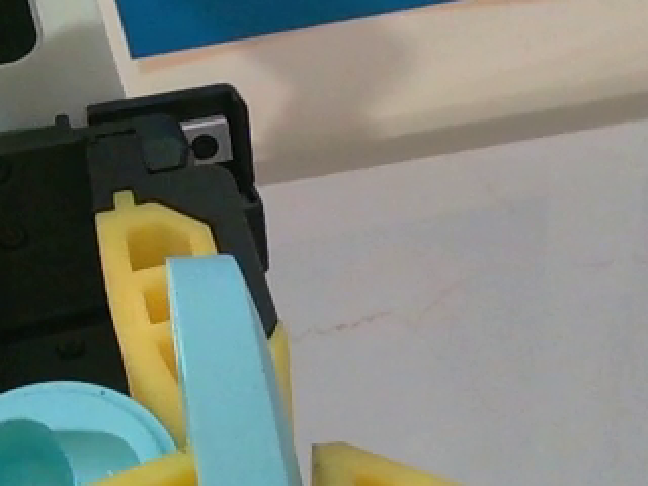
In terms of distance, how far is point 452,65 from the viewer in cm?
77.8

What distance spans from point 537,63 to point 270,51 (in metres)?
0.267

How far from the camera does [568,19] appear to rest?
76.6cm

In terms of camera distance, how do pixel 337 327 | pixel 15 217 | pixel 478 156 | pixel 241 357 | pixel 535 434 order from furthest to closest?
pixel 478 156 > pixel 337 327 > pixel 535 434 > pixel 15 217 > pixel 241 357

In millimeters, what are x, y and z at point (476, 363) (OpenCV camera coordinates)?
(106, 84, 571)

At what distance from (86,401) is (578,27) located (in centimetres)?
75.7

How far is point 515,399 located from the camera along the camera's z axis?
0.545 metres

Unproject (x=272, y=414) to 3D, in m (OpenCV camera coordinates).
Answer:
(-0.005, 0.015, 0.072)

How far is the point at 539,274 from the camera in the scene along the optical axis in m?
0.632

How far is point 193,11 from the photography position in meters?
0.698

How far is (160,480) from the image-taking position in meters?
0.079

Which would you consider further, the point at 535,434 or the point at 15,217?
the point at 535,434

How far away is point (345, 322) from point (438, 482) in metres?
0.534

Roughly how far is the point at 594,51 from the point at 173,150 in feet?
2.377

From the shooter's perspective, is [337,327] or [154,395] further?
[337,327]

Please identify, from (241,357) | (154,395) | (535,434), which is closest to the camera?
(241,357)

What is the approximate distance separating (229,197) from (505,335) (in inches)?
18.75

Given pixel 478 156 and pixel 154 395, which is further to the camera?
pixel 478 156

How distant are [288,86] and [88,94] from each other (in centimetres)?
59.7

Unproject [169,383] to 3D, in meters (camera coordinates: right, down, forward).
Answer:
(-0.023, 0.021, 0.117)

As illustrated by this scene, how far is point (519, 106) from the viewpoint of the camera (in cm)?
82.1

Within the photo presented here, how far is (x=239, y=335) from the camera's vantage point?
3.06 inches

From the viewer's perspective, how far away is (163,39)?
2.331 feet
